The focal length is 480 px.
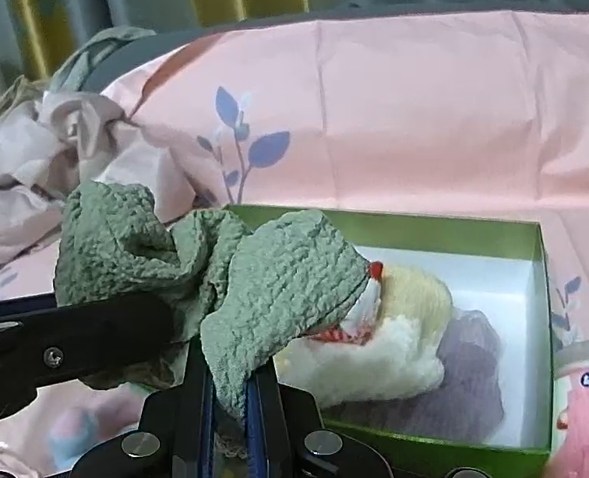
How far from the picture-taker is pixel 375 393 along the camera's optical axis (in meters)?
0.258

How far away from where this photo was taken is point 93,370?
0.106m

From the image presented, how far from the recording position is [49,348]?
3.78 inches

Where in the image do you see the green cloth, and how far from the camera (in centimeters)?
(230,286), 11.2 centimeters

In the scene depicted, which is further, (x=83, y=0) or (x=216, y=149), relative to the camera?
(x=83, y=0)

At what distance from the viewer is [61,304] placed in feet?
0.402

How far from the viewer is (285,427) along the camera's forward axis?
86 mm

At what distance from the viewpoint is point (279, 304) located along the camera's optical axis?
106 mm

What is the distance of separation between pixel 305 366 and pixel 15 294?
0.356m

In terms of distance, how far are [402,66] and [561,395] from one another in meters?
0.401

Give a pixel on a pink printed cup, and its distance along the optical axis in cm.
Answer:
(588, 441), 20.1 cm

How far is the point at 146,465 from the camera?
0.231 feet

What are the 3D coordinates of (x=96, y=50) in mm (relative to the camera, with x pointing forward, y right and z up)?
(670, -305, 300)

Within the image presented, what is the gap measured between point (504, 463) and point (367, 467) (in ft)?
0.535

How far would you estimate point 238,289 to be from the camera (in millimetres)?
110

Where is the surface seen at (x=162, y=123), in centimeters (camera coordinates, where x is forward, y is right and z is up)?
(58.7, -16.7, 14.9)

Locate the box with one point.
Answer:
(537, 317)

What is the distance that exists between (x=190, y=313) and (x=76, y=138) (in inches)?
19.16

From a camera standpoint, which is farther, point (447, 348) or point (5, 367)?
point (447, 348)

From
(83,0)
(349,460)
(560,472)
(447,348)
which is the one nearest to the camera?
(349,460)
